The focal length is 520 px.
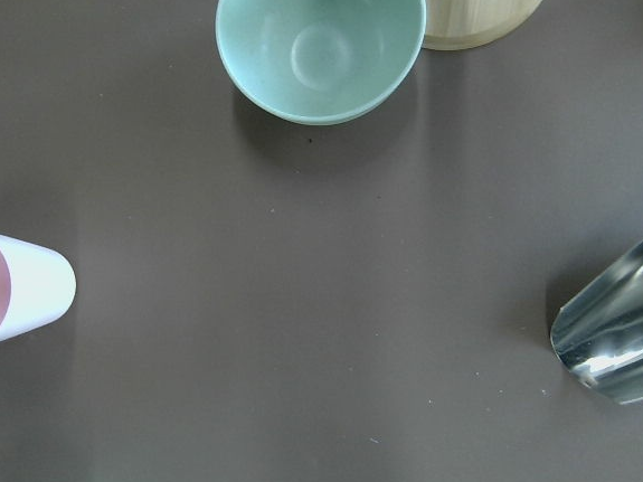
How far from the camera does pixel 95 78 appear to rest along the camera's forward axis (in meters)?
0.398

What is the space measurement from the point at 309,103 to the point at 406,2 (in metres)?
0.091

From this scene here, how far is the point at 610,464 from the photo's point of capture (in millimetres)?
334

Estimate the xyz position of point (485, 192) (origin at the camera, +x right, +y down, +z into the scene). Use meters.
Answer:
(0.114, -0.033, 0.358)

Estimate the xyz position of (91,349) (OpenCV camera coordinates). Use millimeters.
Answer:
(-169, 80, 380)

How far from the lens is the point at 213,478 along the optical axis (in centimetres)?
36.2

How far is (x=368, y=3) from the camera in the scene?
0.365 metres

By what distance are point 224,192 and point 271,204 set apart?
0.036 metres

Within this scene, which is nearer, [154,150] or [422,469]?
[422,469]

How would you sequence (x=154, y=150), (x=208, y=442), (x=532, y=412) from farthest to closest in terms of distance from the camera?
(x=154, y=150), (x=208, y=442), (x=532, y=412)

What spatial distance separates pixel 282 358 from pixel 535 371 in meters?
0.170

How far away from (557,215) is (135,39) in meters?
0.337

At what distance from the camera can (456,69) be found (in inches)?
14.50

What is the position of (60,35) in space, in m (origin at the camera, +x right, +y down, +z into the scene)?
(-0.206, -0.163, 0.405)

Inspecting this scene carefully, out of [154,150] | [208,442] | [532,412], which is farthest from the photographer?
[154,150]

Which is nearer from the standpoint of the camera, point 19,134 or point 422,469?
point 422,469

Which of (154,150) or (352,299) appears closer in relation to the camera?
(352,299)

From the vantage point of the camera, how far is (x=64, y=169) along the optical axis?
39.5 cm

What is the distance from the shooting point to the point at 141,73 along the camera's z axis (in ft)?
1.294

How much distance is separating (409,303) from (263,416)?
129 millimetres

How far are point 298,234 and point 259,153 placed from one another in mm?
66

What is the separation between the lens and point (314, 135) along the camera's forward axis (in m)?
0.375

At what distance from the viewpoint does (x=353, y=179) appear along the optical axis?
1.211 feet
